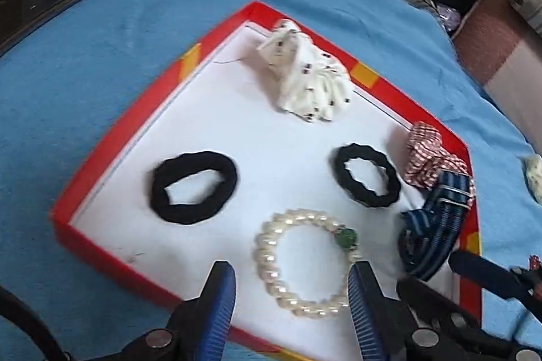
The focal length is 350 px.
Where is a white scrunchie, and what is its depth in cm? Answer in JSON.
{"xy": [316, 88], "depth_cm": 25.4}
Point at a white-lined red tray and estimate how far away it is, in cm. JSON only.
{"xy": [211, 101], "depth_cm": 22.8}
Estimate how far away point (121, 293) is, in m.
0.145
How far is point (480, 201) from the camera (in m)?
0.351
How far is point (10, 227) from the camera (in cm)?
13.1
